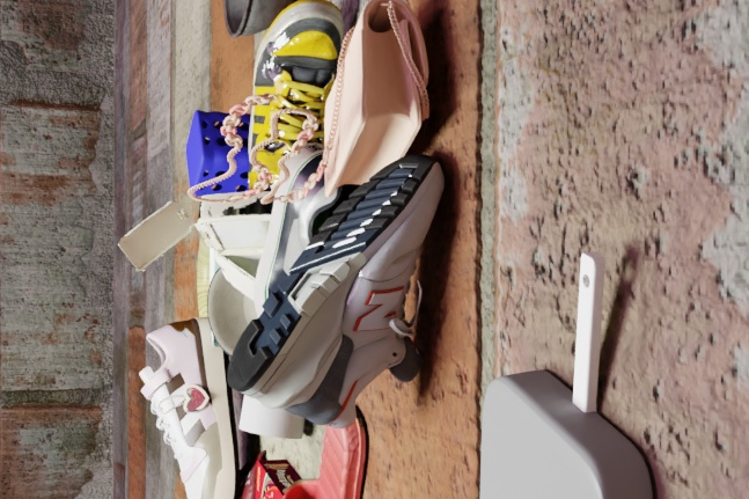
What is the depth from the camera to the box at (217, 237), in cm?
111.7
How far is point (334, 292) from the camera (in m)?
0.81
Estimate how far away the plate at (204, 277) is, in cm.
152.6
